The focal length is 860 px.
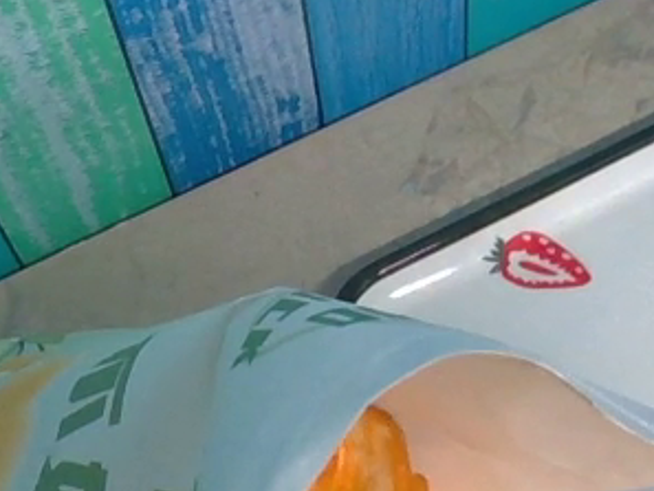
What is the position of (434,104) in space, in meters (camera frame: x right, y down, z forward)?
(0.056, -0.076, 0.485)

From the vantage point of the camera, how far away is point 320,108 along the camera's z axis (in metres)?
0.50

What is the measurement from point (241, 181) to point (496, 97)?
0.14m

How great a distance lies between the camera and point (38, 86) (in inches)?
15.78

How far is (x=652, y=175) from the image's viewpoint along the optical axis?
1.411 ft

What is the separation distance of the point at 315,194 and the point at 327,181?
0.034 feet

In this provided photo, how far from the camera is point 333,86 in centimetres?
49.2

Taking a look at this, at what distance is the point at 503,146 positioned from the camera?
46.1 centimetres

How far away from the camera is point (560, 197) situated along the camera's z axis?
16.70 inches

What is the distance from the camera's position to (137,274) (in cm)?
43.2

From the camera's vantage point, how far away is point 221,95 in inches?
18.00

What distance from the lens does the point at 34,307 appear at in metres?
0.42

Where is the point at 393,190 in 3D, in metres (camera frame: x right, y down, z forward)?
(0.032, -0.027, 0.450)

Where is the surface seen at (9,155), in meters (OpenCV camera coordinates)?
(-0.159, -0.046, 0.416)

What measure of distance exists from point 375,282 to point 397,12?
0.535 ft

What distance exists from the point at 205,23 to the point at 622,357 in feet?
0.80
